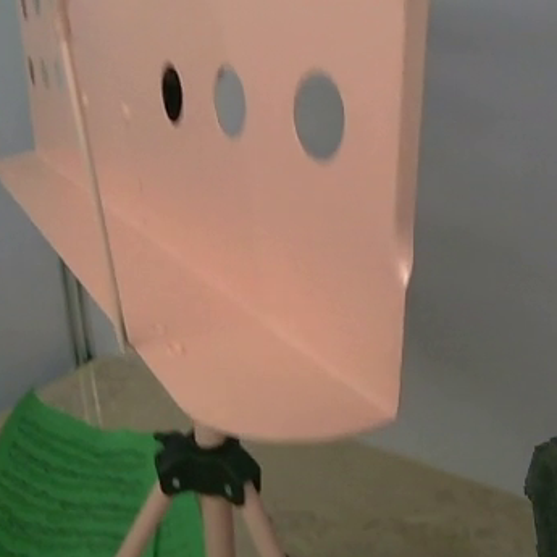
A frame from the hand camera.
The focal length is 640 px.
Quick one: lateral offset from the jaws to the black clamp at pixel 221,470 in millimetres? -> 12 mm to the left or so.
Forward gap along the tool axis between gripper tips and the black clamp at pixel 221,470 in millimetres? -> The black clamp at pixel 221,470 is 190 mm ahead.
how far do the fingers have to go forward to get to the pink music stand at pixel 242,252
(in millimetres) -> The pink music stand at pixel 242,252 is 92 mm ahead.
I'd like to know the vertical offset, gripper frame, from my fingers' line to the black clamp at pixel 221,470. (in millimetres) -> 193 mm down in the tool frame.
